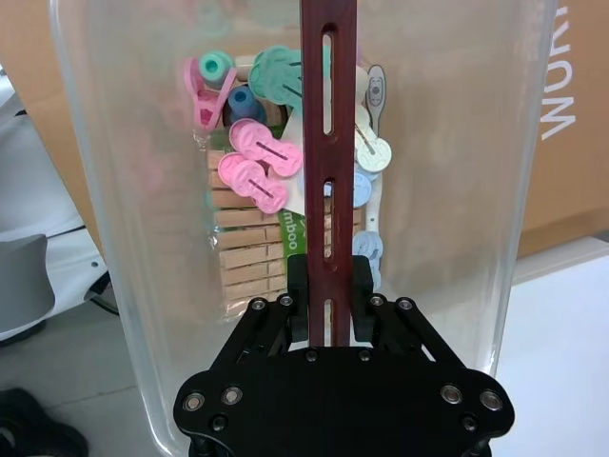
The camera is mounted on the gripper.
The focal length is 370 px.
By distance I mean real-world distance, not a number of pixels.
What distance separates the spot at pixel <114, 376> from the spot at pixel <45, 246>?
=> 0.756 meters.
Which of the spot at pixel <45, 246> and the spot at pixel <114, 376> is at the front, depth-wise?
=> The spot at pixel <45, 246>.
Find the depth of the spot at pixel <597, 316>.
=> 0.415 meters.
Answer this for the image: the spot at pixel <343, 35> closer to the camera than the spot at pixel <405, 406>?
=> No.
